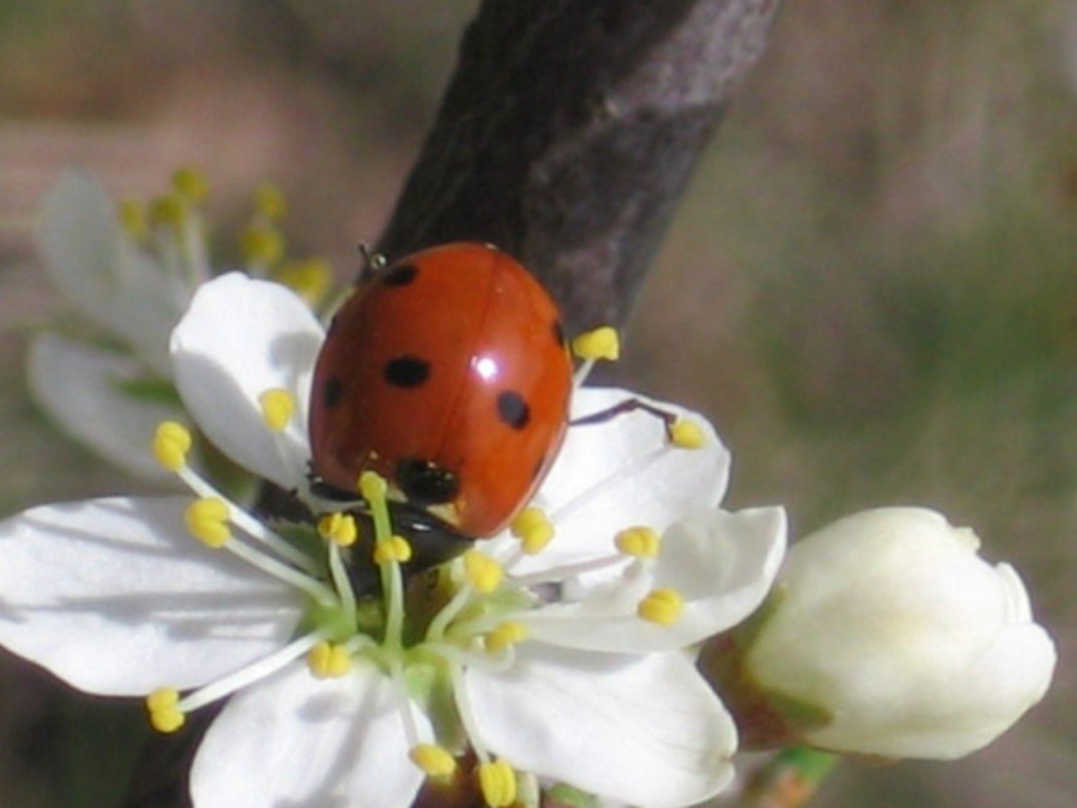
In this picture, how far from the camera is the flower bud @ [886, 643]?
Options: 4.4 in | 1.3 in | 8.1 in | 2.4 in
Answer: 2.4 in
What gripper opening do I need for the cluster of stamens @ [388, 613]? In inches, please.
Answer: 0.4 in
